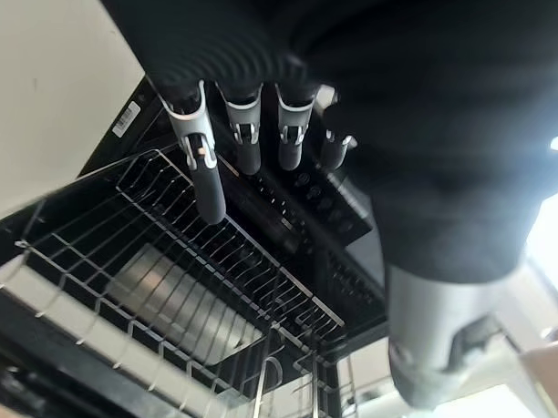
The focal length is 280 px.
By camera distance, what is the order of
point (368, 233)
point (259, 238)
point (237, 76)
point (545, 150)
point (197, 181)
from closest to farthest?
1. point (545, 150)
2. point (237, 76)
3. point (197, 181)
4. point (368, 233)
5. point (259, 238)

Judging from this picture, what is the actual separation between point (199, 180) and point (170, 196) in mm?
329

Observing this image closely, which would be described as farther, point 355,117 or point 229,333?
point 229,333

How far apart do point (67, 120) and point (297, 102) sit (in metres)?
0.418

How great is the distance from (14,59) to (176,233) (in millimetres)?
311

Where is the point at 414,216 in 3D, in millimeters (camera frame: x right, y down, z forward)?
(26, 1, 53)

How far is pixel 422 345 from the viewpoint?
102 mm

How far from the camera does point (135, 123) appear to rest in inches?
15.83

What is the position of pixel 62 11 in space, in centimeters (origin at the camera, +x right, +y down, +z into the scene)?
(-26.2, -24.0, 35.9)

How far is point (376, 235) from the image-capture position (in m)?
0.412

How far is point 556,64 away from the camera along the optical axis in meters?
0.034

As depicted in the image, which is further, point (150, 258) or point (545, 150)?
point (150, 258)

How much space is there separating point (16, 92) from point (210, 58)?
495mm

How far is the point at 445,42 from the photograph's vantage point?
3.5 cm

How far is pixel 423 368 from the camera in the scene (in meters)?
0.110

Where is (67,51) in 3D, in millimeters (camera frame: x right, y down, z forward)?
(-268, -200, 377)

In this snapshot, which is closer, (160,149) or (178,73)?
(178,73)

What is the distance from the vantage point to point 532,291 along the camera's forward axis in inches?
24.38

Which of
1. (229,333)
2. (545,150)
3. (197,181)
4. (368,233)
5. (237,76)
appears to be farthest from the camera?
(229,333)

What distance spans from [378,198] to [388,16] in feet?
0.099

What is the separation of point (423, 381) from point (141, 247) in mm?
455

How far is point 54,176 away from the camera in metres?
0.455

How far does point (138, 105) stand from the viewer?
39.2cm
